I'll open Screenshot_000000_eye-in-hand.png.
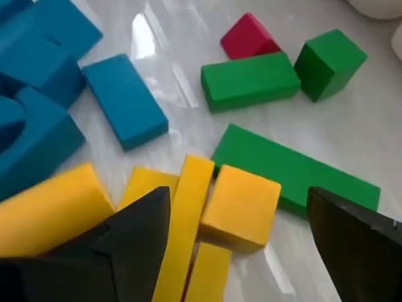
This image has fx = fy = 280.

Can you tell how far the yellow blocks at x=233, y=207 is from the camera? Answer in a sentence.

I'd estimate 4.8 inches.

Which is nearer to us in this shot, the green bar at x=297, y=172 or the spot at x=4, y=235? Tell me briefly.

Should be the spot at x=4, y=235.

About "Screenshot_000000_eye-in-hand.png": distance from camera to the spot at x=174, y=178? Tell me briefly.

Approximately 5.6 inches.

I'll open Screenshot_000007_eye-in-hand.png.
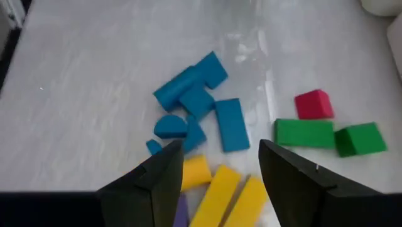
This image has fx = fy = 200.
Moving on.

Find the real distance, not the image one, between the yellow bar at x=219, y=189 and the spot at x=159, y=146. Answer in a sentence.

It comes to 3.1 inches.

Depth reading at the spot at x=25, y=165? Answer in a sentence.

Its depth is about 10.1 inches.

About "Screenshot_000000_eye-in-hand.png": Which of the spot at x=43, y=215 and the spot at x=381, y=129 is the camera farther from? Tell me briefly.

The spot at x=381, y=129.

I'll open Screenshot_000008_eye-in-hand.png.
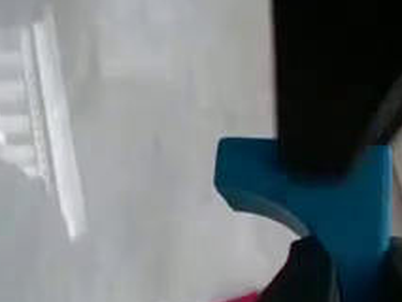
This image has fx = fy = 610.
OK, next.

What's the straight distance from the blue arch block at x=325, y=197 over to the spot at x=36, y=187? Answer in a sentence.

The distance is about 6.5 inches.

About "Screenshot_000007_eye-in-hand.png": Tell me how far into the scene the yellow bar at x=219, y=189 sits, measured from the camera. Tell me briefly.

Approximately 8.3 inches.

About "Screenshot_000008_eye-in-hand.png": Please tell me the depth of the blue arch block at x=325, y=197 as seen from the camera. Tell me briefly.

Roughly 3.9 inches.

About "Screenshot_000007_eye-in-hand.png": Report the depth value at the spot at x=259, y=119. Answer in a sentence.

It's roughly 9.7 inches from the lens.

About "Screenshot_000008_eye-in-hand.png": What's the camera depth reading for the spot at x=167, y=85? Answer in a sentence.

It's 11.4 inches away.

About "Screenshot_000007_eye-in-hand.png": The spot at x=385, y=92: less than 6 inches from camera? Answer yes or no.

no

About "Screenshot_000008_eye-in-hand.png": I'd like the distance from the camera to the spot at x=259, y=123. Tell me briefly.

Around 11.9 inches.

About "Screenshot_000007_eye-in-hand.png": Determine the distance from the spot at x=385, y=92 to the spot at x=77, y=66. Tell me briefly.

Looks like 16.2 inches.

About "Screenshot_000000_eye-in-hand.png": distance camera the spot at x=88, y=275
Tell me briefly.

Depth: 1.9 inches.

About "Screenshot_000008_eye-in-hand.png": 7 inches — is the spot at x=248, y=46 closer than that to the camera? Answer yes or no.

no

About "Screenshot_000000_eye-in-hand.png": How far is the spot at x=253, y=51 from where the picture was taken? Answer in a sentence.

The depth is 7.5 inches.

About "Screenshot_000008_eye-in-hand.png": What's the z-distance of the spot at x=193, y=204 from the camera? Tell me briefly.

Estimated at 10.5 inches.

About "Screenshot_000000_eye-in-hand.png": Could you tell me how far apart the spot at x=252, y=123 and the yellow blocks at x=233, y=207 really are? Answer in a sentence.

The distance is about 2.9 inches.

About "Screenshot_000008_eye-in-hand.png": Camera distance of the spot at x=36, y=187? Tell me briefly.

Roughly 9.5 inches from the viewpoint.

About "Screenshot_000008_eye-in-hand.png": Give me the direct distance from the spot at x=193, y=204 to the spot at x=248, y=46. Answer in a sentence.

It comes to 4.0 inches.

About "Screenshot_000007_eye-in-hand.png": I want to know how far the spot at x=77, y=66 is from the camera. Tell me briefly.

Roughly 11.8 inches from the viewpoint.

